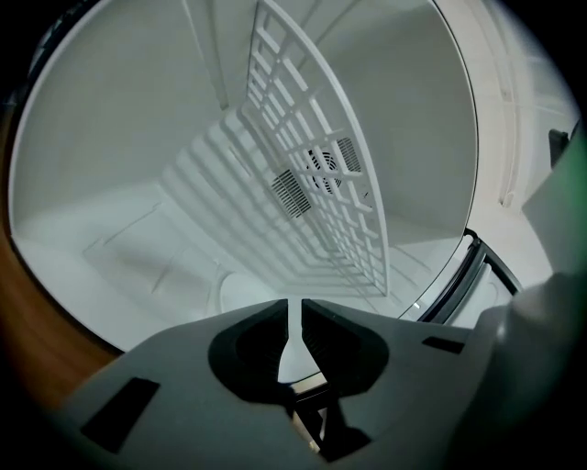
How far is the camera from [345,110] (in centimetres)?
6.3

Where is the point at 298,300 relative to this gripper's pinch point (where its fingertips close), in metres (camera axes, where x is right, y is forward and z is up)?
(0.005, 0.202, -0.103)

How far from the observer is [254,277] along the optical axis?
1.069ft

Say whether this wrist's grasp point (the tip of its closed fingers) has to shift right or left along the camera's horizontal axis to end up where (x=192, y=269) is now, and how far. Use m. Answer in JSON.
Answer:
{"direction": "left", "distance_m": 0.154}

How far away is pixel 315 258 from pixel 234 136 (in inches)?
12.65

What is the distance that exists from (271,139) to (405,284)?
1.165ft

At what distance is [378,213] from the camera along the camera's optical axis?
10.7 centimetres

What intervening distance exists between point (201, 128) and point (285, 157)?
15.0 centimetres

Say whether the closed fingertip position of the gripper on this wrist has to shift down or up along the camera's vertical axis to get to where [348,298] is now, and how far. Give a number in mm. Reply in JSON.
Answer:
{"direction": "down", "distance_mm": 75}

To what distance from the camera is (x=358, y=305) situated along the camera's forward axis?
234 mm

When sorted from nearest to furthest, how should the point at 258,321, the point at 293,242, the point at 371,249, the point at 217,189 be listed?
the point at 258,321 < the point at 371,249 < the point at 217,189 < the point at 293,242

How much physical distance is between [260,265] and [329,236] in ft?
0.601

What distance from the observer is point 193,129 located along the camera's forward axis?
159mm

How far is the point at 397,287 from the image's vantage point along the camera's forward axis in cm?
21.3

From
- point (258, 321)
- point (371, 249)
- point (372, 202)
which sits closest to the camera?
point (258, 321)

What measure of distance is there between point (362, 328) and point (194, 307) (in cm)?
18.6

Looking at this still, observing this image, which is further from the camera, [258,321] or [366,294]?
[366,294]

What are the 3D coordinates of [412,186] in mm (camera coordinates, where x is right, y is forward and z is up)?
(260, 240, 105)

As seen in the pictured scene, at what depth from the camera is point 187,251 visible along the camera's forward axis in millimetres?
182

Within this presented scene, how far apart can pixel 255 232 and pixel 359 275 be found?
0.777ft

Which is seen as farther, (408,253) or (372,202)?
(408,253)

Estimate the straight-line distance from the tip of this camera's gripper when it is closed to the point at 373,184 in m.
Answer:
0.106

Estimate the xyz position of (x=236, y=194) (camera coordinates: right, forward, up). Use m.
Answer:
(-0.102, 0.233, 0.073)

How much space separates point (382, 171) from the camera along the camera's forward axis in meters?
0.280

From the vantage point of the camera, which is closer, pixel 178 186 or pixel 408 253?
pixel 178 186

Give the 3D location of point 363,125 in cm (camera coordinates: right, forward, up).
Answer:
(14.9, 23.0, 23.2)

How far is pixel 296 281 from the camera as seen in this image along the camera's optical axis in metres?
0.356
